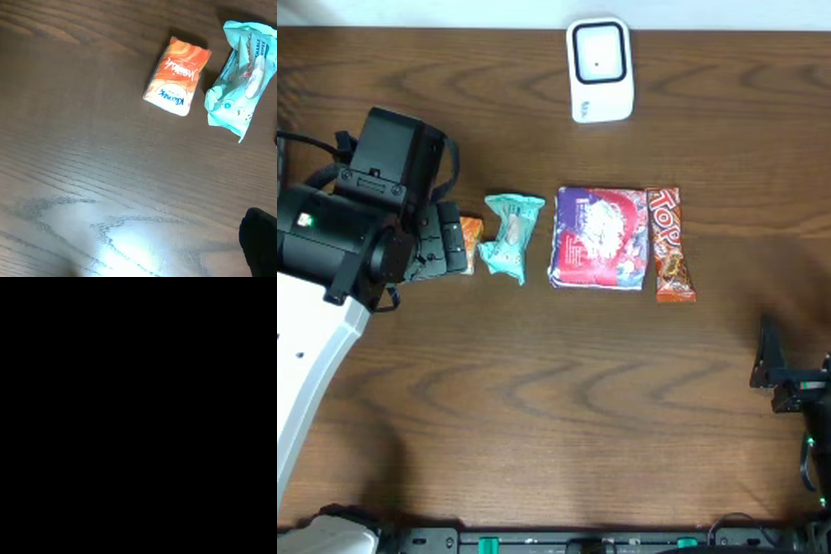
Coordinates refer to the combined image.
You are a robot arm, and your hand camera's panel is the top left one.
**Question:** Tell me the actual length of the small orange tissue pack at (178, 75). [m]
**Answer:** Around 0.074 m, longest side.

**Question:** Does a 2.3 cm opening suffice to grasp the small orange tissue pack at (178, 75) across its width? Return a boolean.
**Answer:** false

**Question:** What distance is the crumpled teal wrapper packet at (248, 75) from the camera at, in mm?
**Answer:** Its depth is about 271 mm.

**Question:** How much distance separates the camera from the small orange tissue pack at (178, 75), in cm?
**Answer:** Maybe 28.5 cm.

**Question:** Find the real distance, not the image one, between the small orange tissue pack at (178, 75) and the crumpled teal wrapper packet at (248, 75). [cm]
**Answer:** My estimate is 6.9 cm.

